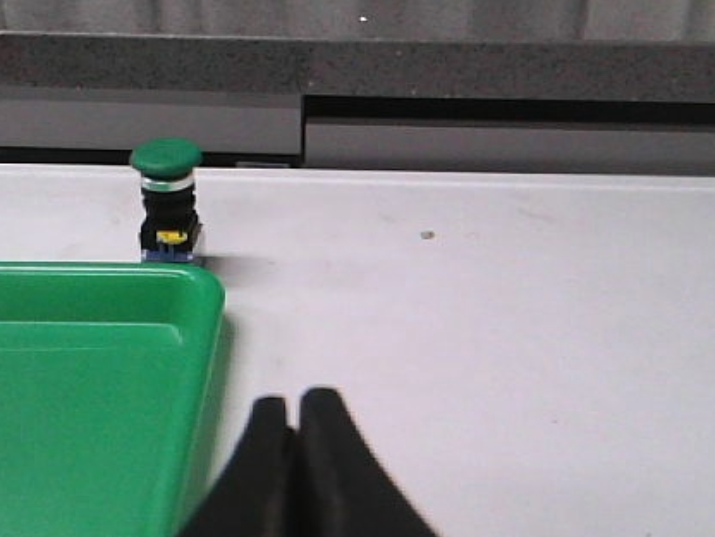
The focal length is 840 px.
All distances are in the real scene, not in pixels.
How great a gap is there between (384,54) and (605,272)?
19.9 centimetres

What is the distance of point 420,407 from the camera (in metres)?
0.391

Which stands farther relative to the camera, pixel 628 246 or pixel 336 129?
pixel 336 129

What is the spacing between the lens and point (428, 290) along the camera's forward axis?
47.2cm

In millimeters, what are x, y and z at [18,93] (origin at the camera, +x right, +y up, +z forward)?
(-244, 126, 589)

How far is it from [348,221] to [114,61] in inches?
7.74

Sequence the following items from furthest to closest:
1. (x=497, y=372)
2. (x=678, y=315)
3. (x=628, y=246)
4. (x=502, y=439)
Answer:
1. (x=628, y=246)
2. (x=678, y=315)
3. (x=497, y=372)
4. (x=502, y=439)

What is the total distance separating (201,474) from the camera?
0.351 metres

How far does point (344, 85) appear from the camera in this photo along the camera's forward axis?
1.854 ft

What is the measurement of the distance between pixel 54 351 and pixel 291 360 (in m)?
0.119

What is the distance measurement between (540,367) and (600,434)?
48 millimetres

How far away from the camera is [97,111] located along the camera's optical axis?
59.1cm

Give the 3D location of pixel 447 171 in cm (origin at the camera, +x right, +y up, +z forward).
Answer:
(6.5, 7.0, 60.9)

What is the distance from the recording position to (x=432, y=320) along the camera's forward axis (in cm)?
44.7

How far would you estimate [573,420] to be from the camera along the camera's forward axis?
386 mm

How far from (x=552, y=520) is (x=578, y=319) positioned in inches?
5.50

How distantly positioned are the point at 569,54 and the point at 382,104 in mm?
128

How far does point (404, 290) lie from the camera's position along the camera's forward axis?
0.472m

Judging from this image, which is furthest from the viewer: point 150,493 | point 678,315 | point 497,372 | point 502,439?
point 678,315

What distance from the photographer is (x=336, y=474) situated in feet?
0.300

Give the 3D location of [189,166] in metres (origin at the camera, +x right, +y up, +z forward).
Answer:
(-0.088, 0.054, 0.436)

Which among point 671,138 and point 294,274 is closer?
point 294,274

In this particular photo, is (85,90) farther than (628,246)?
Yes
